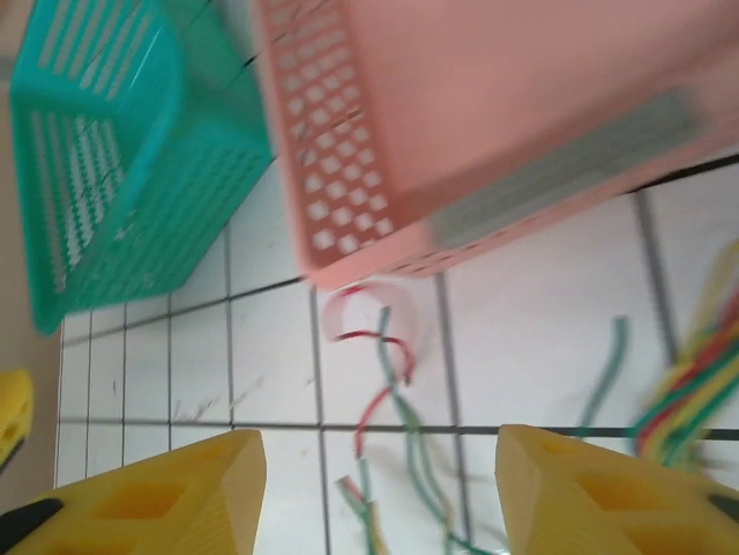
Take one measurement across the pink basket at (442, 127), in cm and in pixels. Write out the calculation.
Actual size ≈ 18.3 cm
Opposite edges: (276, 143), (726, 143)
Apparent size = 726 − 276 = 450 px
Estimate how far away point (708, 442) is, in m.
0.167
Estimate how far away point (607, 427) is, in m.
0.189
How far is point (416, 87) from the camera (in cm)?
26.5
